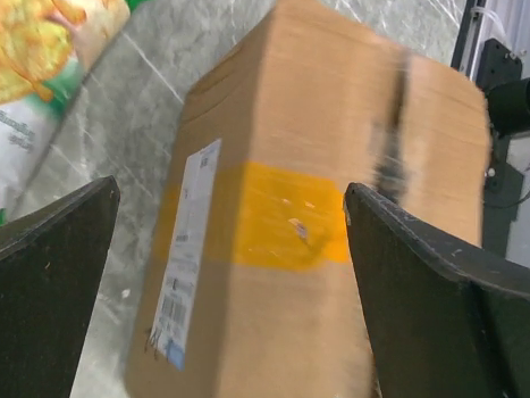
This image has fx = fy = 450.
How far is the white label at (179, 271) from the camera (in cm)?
27.0
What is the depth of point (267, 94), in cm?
22.3
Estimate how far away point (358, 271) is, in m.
0.133
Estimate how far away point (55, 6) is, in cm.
28.4
